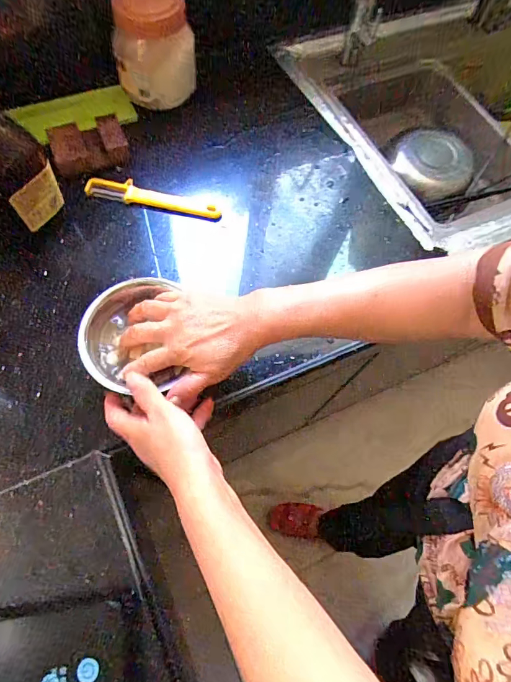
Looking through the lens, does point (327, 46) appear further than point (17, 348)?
Yes

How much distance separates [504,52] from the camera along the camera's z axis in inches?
35.24

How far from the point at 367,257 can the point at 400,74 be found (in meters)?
0.452

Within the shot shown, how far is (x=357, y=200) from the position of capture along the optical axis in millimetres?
545

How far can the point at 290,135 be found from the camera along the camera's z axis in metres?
0.586

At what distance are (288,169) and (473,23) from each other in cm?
54.8

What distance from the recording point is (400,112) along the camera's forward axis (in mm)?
834

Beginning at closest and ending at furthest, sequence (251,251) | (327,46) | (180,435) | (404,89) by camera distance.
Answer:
(180,435)
(251,251)
(327,46)
(404,89)

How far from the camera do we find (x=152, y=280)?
40.4cm

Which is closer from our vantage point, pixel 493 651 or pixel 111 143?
pixel 493 651

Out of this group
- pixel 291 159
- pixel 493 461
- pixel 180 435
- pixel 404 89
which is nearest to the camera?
pixel 493 461

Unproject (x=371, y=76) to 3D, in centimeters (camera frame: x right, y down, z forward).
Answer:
(19.9, -46.0, 70.2)

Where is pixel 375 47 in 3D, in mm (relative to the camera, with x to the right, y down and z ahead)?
(191, -471, 650)

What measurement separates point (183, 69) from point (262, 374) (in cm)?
50.1

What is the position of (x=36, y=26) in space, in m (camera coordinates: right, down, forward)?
(-0.309, -0.440, 0.540)

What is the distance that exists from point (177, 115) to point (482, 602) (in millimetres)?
688

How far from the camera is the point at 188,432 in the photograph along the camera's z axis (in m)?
0.308

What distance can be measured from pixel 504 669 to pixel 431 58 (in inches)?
35.58

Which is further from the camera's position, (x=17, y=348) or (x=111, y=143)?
(x=111, y=143)

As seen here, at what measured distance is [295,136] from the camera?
0.586 meters

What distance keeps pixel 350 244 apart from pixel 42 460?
1.458 ft

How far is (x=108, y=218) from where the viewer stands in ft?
1.696

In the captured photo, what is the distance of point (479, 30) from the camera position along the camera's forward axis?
0.797 metres
